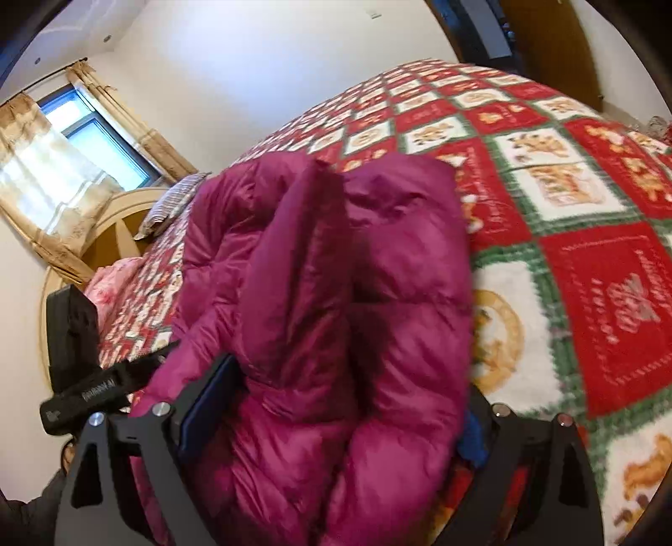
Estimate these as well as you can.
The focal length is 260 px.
Q1. Please determine how far apart the striped pillow at 172,202 and the pink cloth at 114,282 are. Tell me briefly.
A1. Approximately 0.707 metres.

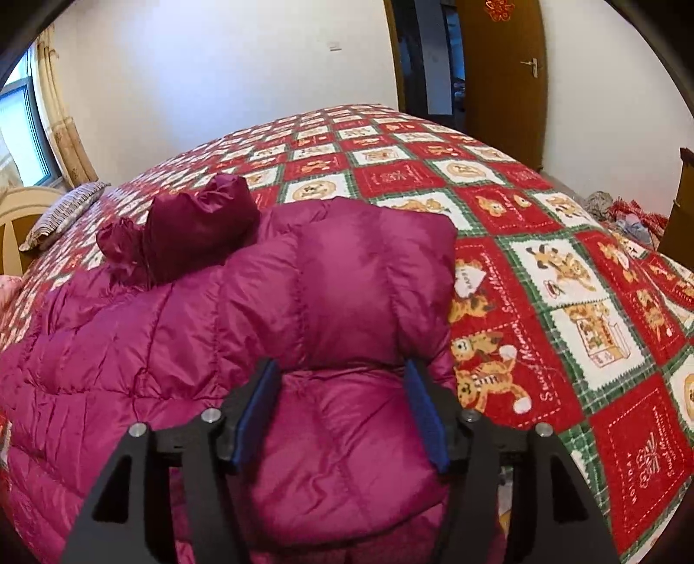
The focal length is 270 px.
Q2. Please determine how far apart the point at 327,298 and the point at 309,418 are. Tell me briefly.
A2. Approximately 0.054 metres.

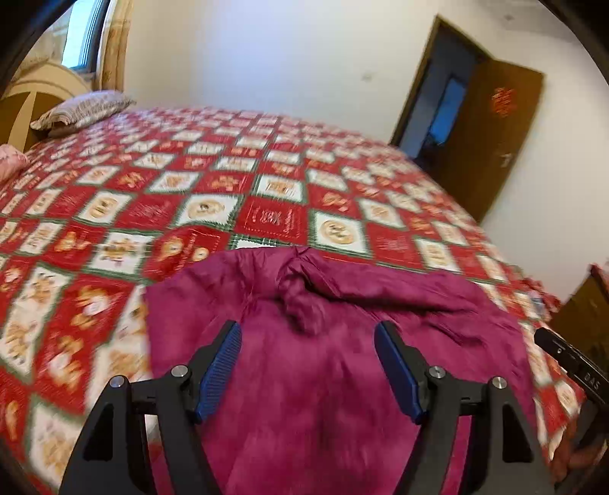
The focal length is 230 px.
Q3. Please determine how far apart the bedspread at 152,205 and the puffy jacket at 335,342 are. Tell me briefly.
A3. Approximately 0.324 metres.

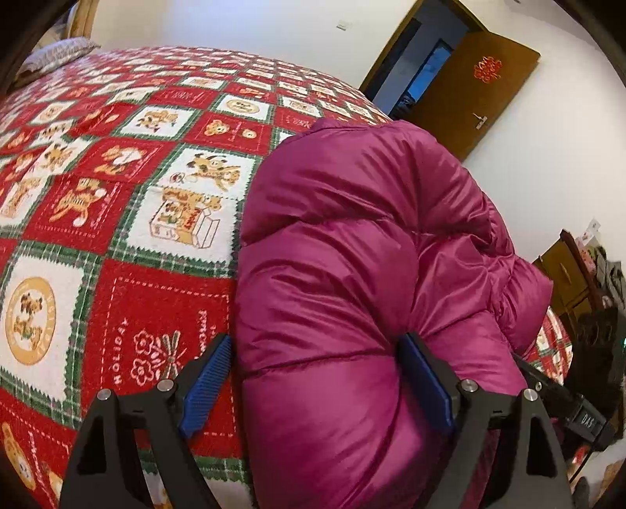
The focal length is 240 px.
Q4. Please determine how far apart the brown door at 462,90 and the magenta puffer jacket at 352,274 are. Tell me briefly.
A4. Approximately 2.677 metres.

